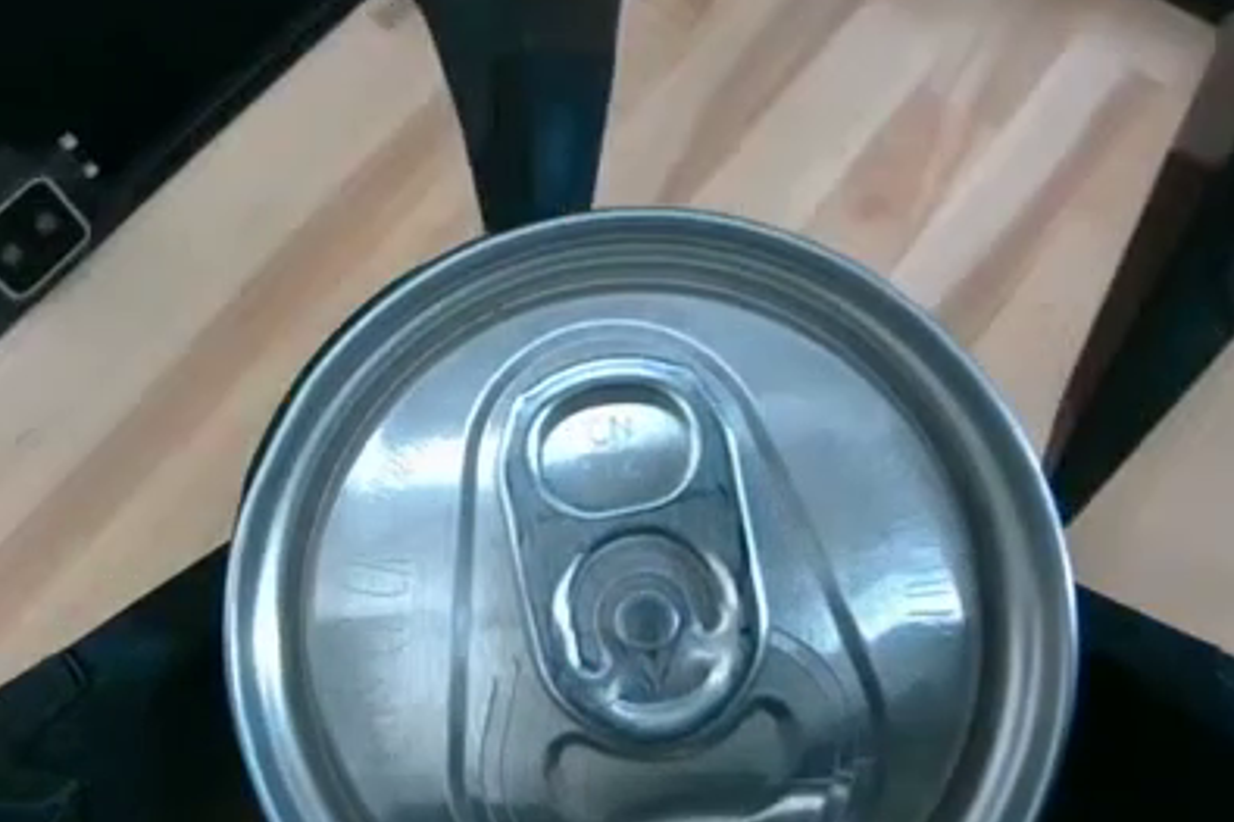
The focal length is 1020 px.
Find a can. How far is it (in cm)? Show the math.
Position in the image: (654, 598)
Endpoints: (229, 592), (1069, 592)
Span in the image = 1069 − 229 = 840 px
Physical span ≈ 6.0 cm
Distance from the camera = focal length × physical span ÷ span in the image = 1020 × 6.0 ÷ 840 = 7.3 cm
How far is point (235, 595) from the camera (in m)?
0.07
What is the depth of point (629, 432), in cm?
7.6
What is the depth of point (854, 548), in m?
0.07
